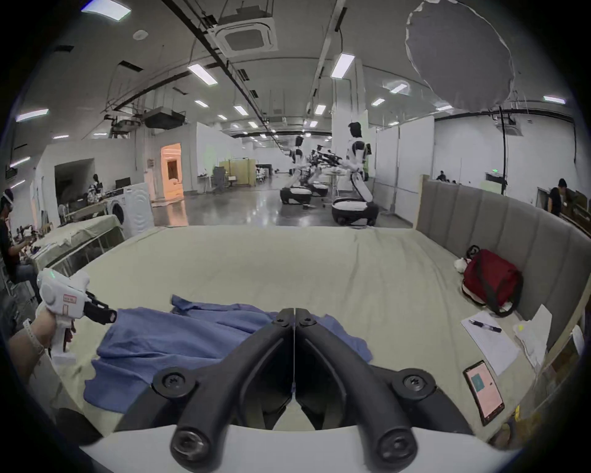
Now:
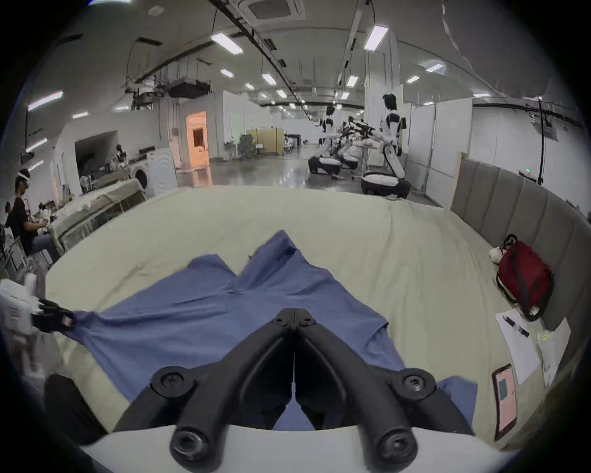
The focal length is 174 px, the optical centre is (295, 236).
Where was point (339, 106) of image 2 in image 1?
[308, 134]
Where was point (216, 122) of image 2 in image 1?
[190, 154]
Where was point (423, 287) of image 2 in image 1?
[387, 309]
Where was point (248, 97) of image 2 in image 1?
[220, 128]
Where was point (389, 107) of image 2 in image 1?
[354, 135]
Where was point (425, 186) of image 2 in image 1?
[394, 205]
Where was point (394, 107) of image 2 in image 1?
[359, 135]
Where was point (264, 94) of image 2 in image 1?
[236, 125]
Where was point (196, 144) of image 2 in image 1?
[170, 176]
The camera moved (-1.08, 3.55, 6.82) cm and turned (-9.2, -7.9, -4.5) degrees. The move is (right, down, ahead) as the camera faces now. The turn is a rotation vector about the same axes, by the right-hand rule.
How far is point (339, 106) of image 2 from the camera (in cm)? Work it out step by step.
Match in image 1: (308, 134)
Lens distortion: too large to triangulate
Depth by eye ≈ 605.2 cm
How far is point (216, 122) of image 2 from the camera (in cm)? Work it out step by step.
Match in image 1: (190, 154)
Lens distortion: too large to triangulate
Depth by eye ≈ 546.5 cm
